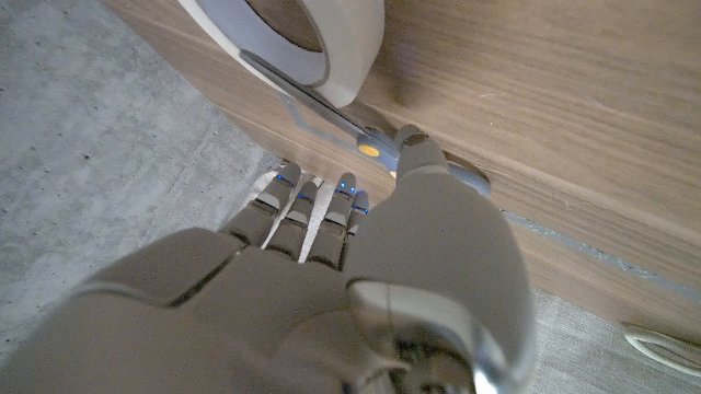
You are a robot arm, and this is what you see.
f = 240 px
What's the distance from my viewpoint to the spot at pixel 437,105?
14.3 cm from the camera.
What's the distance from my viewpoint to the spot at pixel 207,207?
49.8 cm from the camera.
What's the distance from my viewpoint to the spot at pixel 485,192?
19.4 cm from the camera.
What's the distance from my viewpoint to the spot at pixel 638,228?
15.4 cm from the camera.
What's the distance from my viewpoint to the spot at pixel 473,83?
11.7 cm from the camera.
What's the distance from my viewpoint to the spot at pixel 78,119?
28.1 cm from the camera.
